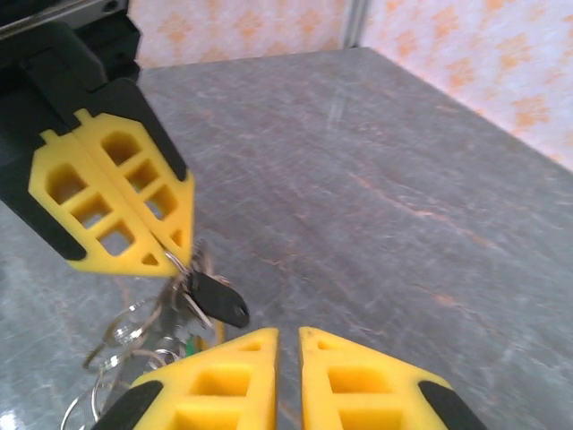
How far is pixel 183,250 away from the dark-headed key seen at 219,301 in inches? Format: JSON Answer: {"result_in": 1.4}
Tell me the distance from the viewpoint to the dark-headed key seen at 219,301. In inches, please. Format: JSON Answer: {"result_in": 6.2}
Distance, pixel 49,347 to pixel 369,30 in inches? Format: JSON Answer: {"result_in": 32.0}
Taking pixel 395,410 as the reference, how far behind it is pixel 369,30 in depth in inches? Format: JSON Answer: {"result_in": 28.5}
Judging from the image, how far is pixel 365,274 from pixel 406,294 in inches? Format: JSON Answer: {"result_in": 1.6}
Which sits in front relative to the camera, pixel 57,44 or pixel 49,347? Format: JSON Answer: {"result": "pixel 57,44"}
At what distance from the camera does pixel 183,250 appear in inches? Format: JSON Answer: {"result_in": 5.3}
